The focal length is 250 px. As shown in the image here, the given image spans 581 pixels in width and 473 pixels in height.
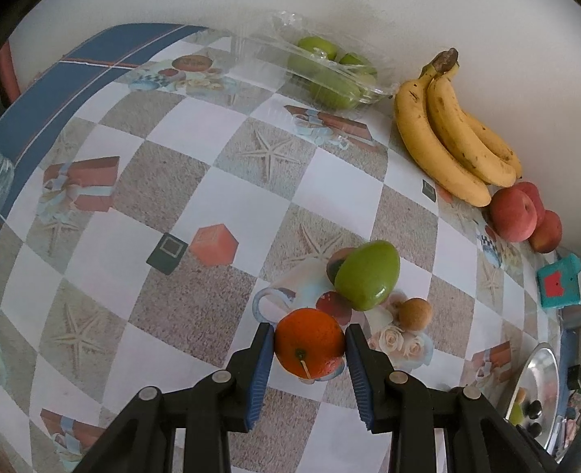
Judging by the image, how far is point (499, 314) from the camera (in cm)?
19.6

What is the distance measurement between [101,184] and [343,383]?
22.6 centimetres

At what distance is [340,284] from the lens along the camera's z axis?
0.14 m

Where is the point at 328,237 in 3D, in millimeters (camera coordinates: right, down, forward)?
(27, 1, 176)

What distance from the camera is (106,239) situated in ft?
0.45

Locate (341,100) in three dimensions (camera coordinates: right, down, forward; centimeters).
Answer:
(4.8, -13.5, 21.8)

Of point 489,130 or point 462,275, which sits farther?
point 489,130

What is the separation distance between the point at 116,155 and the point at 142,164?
30mm

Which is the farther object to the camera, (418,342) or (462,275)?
(462,275)

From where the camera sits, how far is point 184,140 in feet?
0.58

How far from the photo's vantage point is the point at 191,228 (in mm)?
155

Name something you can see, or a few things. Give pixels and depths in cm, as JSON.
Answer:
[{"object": "green mango", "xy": [368, 274], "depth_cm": 13.9}, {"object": "small tan fruit", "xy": [414, 313], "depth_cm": 15.2}]

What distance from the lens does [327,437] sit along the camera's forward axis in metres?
0.12

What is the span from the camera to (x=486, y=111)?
244 mm

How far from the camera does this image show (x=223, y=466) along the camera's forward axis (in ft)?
0.12

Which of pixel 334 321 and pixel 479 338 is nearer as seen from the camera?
pixel 334 321

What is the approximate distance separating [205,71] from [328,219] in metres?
0.22

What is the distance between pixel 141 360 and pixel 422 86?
1.102ft
